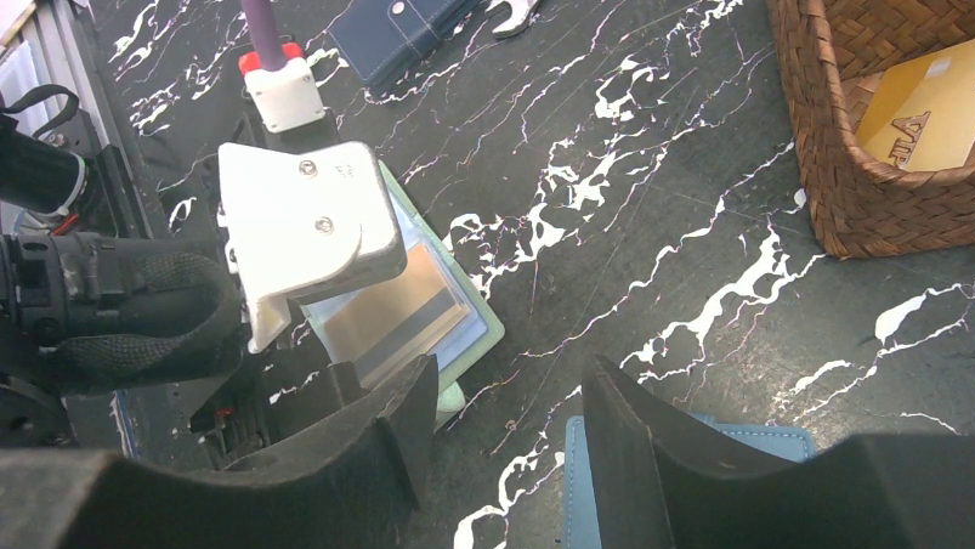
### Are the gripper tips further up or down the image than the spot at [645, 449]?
up

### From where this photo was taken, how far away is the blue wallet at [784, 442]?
approx. 21 cm

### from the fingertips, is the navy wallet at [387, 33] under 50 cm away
yes

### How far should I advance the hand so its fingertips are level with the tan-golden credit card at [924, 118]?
approx. 12 cm

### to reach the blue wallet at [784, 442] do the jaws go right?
yes

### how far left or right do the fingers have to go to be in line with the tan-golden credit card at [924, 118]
right: 18 cm

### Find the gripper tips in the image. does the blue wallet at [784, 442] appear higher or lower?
lower

